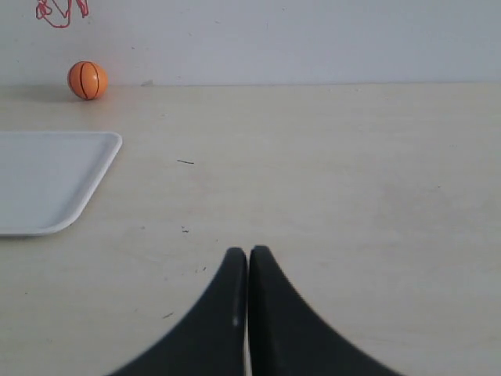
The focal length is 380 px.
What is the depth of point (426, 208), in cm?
39.5
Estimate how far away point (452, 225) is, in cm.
37.5
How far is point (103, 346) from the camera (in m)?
0.283
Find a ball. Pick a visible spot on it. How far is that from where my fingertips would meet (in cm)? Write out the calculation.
Where the fingertips would meet: pixel (247, 275), depth ≈ 12.0 cm
Ball: pixel (87, 79), depth ≈ 60.1 cm
Ahead = object depth - fingertip depth = 60.1 - 12.0 = 48.1 cm
Right of the fingertips ≈ -25.0 cm
Down from the fingertips ≈ -17.6 cm
Straight-line distance = √(ahead² + right² + down²) = √(48.1² + (-25.0)² + (-17.6)²) = 57.0 cm
